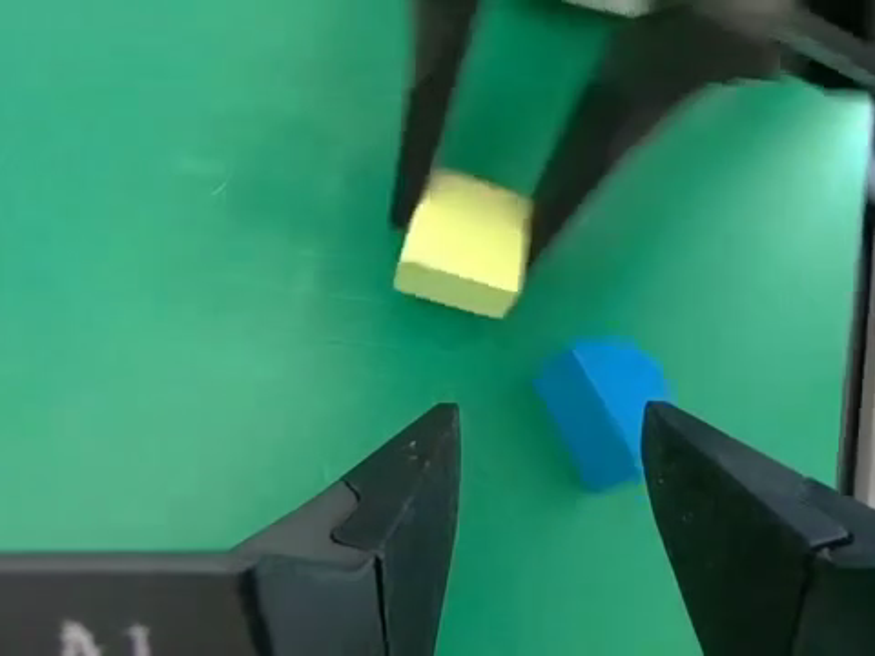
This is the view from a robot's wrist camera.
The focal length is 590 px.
If the cube at (465, 241) stays put and the blue block at (598, 410) is nudged sideways toward it, is the blue block at (598, 410) nudged right or left? Answer in JSON.
=> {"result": "left"}
To swap the places of the blue block at (598, 410) and the cube at (465, 241), which way in the image must the cube at (465, 241) move, right or left? Answer in JSON.
=> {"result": "right"}
If objects were handed over in order from the top of the image to the bottom, which of the cube at (465, 241) or the blue block at (598, 410) would be handed over first? Answer in JSON.
=> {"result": "the cube"}
